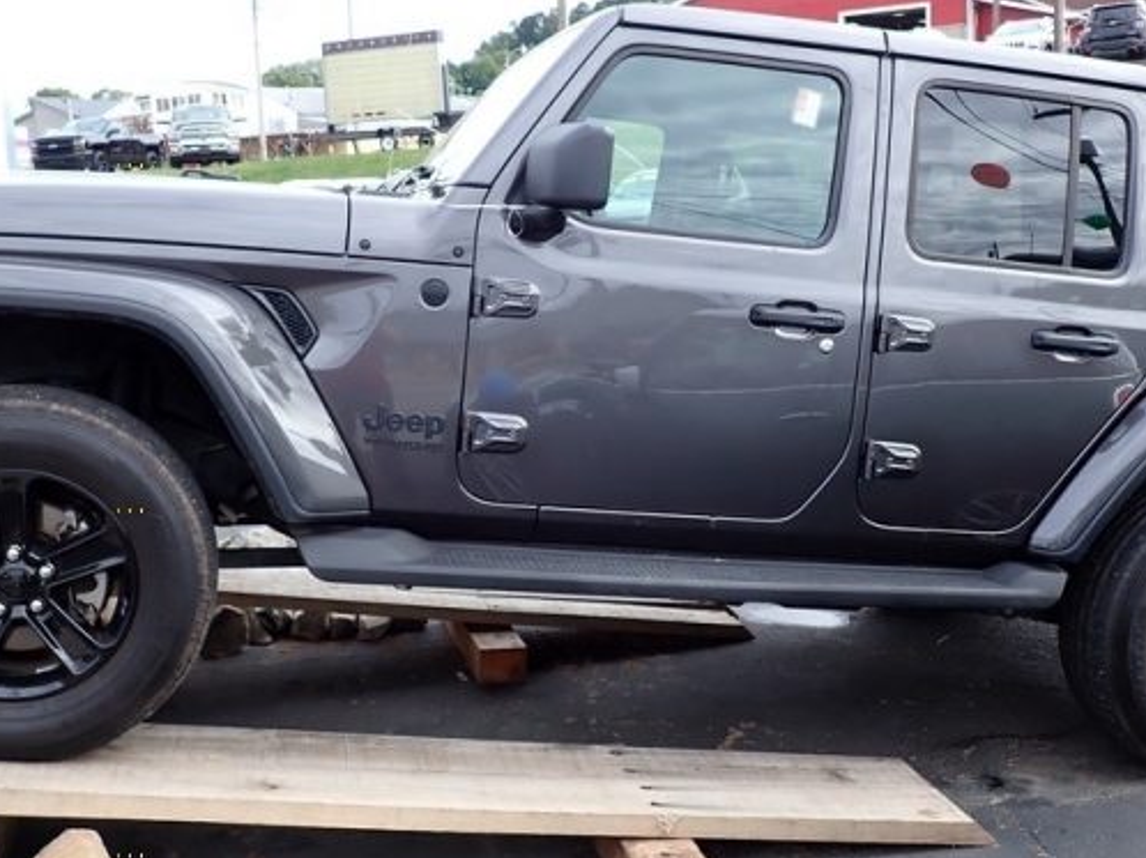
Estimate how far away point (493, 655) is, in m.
4.816
